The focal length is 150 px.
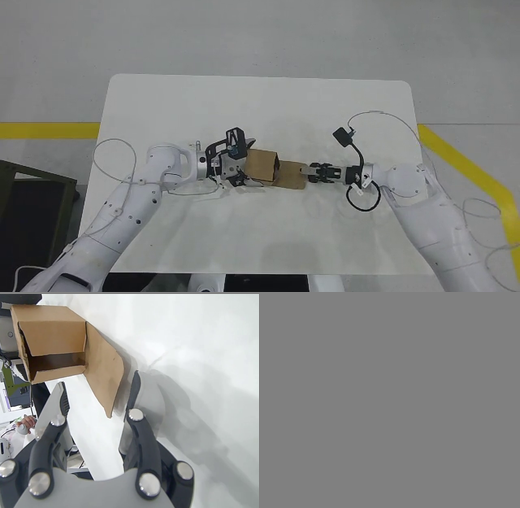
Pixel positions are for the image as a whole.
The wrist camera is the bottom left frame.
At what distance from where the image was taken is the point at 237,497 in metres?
0.09

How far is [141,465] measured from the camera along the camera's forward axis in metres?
0.07

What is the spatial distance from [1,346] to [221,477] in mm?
278

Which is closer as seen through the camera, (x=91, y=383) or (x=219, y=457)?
(x=219, y=457)

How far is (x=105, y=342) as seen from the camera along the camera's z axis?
13.9 cm

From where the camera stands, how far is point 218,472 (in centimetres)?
9.5

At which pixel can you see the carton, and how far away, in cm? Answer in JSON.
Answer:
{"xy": [54, 334], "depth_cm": 14.7}

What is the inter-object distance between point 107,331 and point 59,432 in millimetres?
113

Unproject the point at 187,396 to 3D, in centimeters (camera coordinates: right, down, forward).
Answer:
(3.5, -0.3, 9.6)

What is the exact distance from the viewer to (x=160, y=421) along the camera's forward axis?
0.299 ft

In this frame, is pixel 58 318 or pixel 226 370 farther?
pixel 58 318

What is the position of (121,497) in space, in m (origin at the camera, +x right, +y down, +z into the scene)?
(-0.003, 0.039, 0.063)

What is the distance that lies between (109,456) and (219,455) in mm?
161

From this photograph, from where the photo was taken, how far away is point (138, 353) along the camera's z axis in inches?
4.64

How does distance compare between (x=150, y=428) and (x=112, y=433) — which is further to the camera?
(x=112, y=433)

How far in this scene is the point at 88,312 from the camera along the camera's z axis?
161mm

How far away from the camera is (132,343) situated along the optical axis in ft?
0.39

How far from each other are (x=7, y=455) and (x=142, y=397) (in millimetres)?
1012
